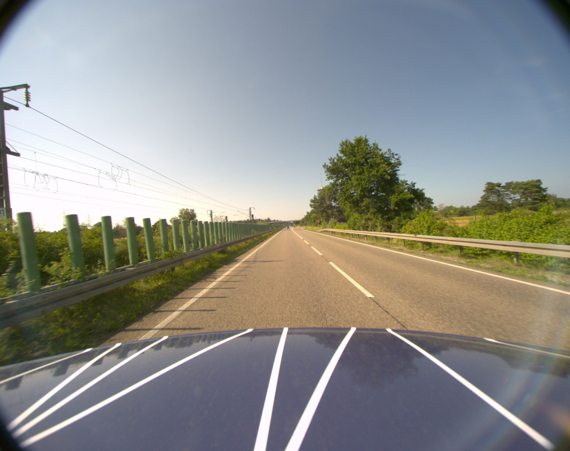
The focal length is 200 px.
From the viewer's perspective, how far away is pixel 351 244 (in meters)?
15.0

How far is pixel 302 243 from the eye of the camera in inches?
724

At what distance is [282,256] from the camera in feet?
35.7

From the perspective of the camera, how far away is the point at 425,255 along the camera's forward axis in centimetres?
965

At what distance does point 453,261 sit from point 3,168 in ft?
63.4

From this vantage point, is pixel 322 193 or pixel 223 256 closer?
pixel 223 256

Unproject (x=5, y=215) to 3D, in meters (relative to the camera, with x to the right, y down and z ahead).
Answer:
(-12.08, -0.52, 8.60)

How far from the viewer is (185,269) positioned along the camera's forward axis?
753 cm

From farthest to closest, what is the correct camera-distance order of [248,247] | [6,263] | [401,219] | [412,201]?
[412,201] → [401,219] → [248,247] → [6,263]

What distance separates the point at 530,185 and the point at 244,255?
10011 cm

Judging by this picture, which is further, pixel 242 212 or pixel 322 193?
pixel 242 212

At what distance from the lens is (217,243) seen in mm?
10978

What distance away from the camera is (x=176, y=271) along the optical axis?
7.09 m

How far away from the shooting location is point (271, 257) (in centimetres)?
1077

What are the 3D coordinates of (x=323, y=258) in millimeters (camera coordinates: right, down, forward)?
(1828, 1482, 9694)

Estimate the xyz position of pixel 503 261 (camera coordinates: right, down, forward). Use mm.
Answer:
(7095, 1099, 6546)

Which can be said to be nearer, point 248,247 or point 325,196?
point 248,247

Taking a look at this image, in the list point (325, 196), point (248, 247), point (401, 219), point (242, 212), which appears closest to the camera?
point (248, 247)

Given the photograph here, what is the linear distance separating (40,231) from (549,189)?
10975 centimetres

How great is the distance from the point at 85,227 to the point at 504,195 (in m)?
104

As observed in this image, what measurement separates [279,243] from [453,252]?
1267 cm

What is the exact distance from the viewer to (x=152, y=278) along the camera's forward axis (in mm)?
5179

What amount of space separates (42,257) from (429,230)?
17.4 metres
